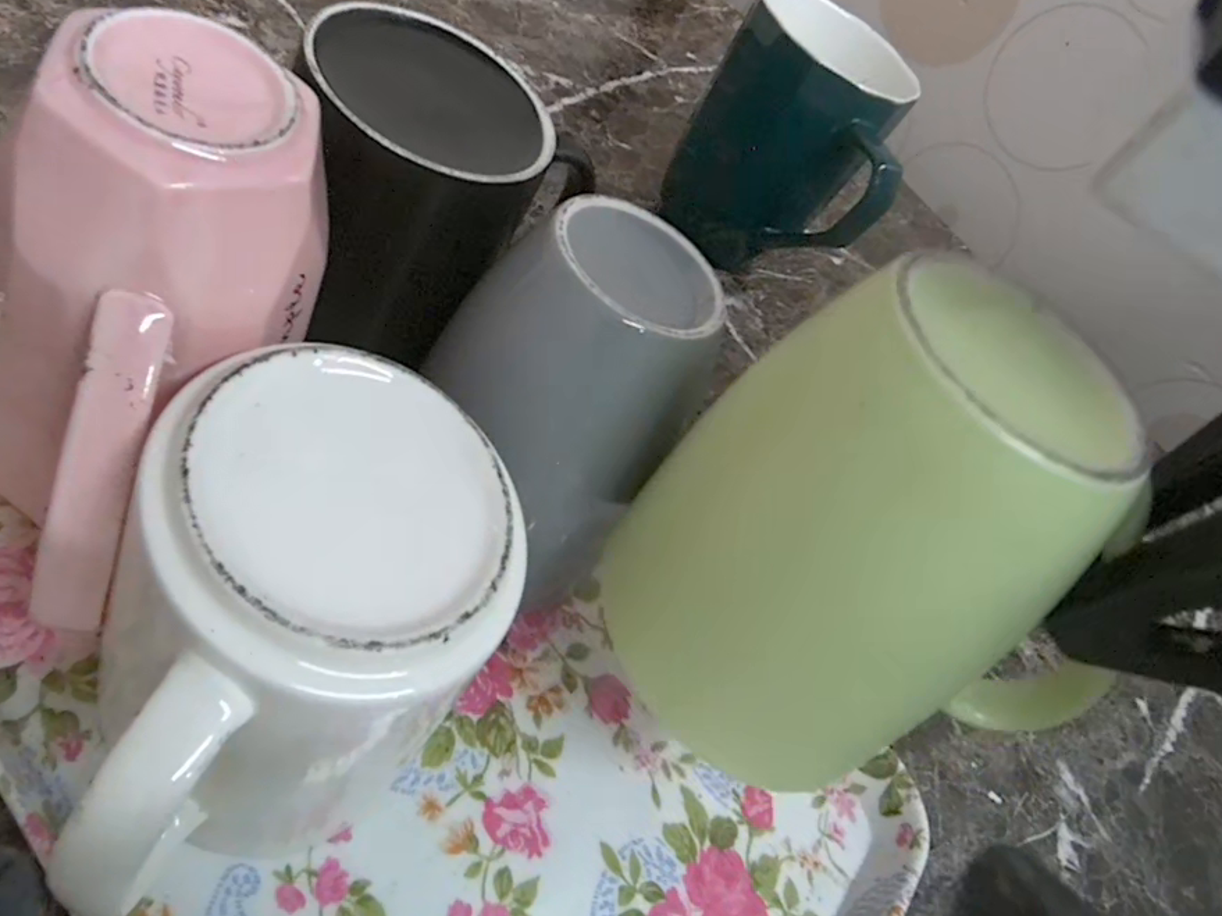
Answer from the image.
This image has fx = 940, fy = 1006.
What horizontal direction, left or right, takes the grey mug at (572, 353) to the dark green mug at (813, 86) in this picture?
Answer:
right
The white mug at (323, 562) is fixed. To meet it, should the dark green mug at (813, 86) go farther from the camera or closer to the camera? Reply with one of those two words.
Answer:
closer
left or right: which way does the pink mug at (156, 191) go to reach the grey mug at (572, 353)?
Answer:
right
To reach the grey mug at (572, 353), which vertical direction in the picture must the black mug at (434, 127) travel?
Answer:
down
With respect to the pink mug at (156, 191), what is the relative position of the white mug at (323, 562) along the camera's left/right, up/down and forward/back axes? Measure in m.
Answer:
right by 0.034, down by 0.068 and back by 0.007
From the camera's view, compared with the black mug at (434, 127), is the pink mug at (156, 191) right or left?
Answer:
left
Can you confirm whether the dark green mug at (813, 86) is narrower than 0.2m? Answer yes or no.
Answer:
yes
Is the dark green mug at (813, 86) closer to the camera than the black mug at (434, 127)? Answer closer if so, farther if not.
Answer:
farther
